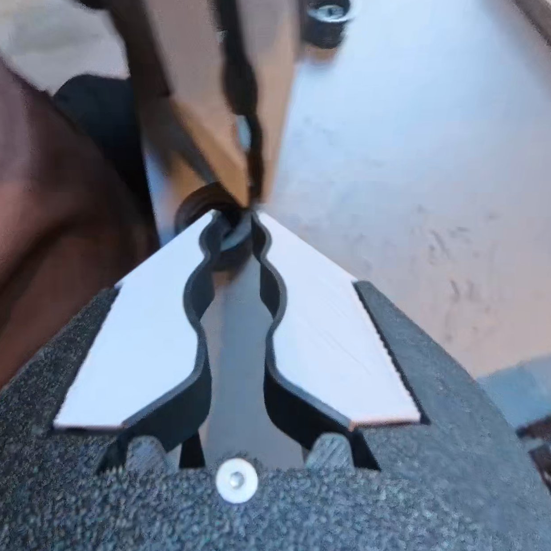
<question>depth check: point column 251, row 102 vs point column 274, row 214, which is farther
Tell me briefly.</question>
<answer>Farther: point column 274, row 214</answer>
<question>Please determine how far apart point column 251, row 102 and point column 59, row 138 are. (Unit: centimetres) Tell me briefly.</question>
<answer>Close to 10.5 cm.</answer>
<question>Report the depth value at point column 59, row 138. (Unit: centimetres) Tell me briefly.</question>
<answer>The camera is 17.4 cm from point column 59, row 138.</answer>
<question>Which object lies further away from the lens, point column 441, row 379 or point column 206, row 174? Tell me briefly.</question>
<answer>Point column 206, row 174, I'd say.</answer>
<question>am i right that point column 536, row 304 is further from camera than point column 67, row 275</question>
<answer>yes</answer>
